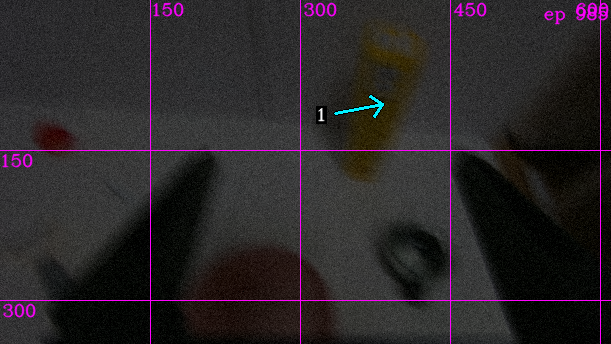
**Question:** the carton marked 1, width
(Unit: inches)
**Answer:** 2.3

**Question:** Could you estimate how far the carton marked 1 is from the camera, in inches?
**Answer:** 14.0

